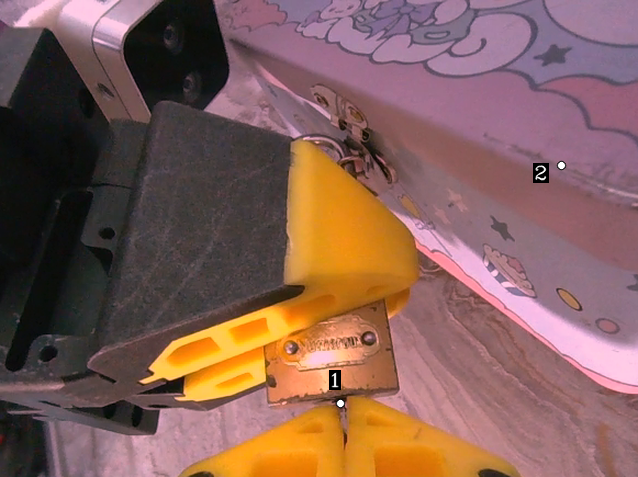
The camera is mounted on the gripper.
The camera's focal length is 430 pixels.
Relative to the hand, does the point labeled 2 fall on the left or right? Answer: right
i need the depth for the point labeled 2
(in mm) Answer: 61
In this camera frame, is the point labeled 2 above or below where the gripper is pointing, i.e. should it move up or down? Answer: up
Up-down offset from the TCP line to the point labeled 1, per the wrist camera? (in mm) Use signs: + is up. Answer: 4
